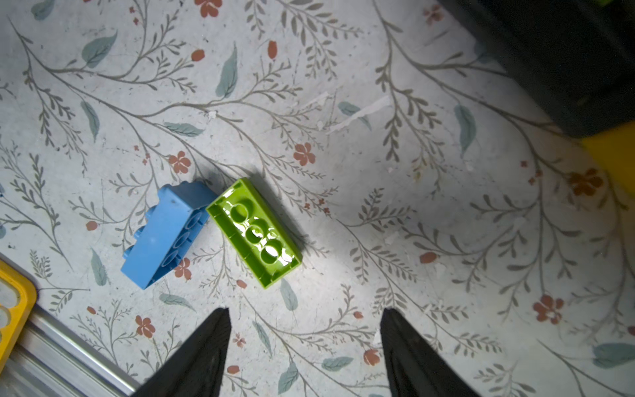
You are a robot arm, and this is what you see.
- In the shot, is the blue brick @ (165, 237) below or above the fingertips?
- Above
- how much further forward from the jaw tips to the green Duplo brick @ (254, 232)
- About 6.1 cm
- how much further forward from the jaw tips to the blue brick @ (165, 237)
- About 4.4 cm
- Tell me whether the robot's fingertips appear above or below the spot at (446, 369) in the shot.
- Above
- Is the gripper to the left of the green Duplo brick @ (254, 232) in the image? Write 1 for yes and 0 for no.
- 0
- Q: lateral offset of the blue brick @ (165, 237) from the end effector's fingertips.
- Left 8.5 cm
